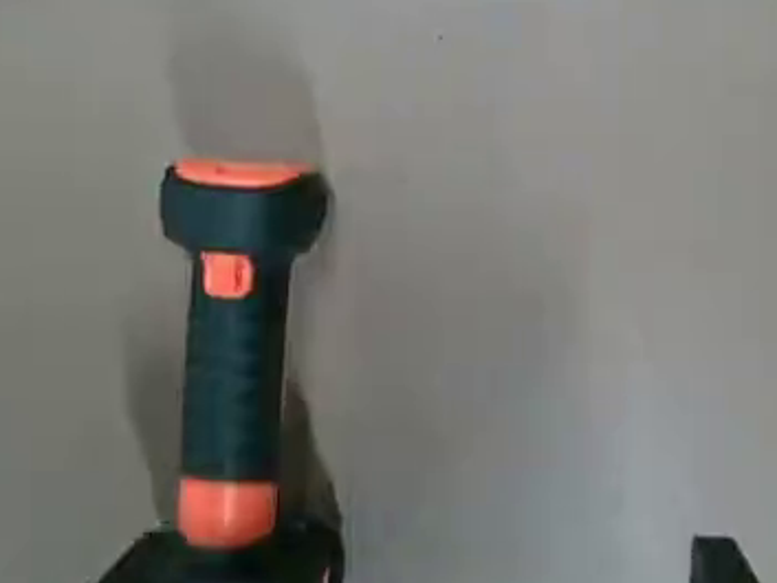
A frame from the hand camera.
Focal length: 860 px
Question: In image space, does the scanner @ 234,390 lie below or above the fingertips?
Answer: above

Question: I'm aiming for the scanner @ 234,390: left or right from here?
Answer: left

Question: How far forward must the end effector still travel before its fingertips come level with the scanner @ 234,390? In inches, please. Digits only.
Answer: 4.6

